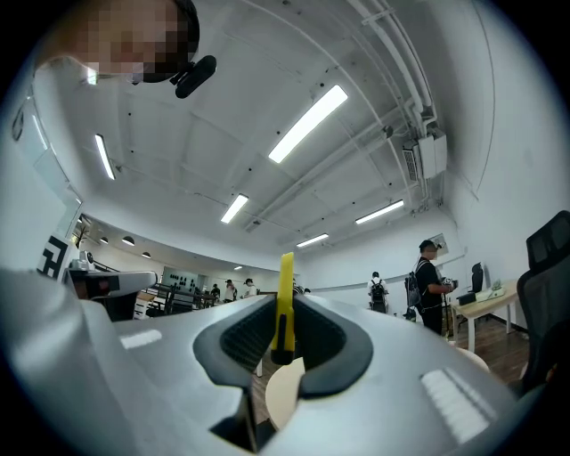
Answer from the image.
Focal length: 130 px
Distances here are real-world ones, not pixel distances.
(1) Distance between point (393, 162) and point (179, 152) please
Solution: 15.8 feet
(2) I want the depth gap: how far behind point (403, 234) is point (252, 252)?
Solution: 5.0 feet
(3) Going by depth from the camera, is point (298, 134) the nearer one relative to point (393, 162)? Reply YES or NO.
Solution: YES
